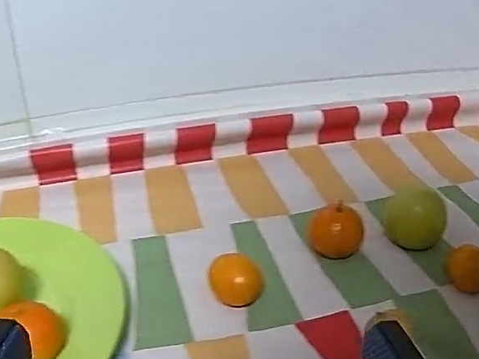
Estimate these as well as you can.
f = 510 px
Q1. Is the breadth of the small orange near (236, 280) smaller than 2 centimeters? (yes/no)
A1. No

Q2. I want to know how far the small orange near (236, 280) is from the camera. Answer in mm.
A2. 311 millimeters

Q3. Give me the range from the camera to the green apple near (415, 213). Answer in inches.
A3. 13.4 inches

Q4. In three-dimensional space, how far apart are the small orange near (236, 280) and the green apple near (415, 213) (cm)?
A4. 14.2 centimeters

